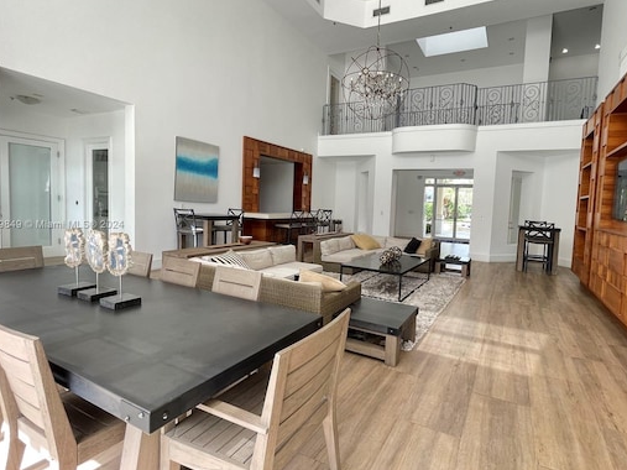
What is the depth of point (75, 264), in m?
1.849
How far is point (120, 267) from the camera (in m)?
1.705
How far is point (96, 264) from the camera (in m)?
1.771
